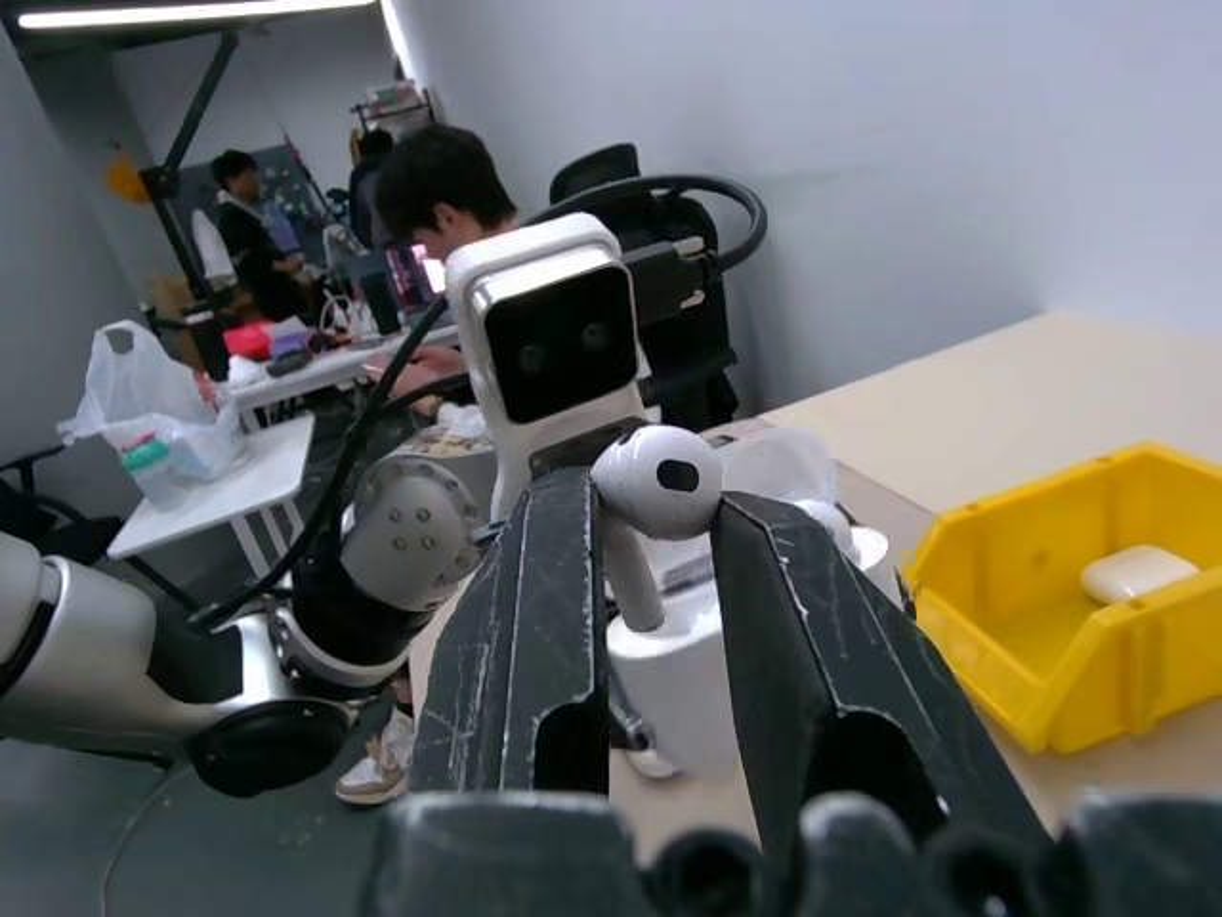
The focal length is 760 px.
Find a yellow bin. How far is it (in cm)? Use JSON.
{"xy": [1072, 673], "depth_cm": 30.2}
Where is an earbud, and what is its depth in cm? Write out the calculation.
Position in the image: (655, 476)
Edges: (656, 426), (656, 537)
Span in the image = 537 - 426 = 111 px
Actual span ≈ 1.5 cm
Distance from the camera = focal length · actual span / span in the image = 760 · 1.5 / 111 = 10.3 cm
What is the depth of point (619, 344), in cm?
20.1
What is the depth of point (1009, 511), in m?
0.390
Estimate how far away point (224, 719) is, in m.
0.308
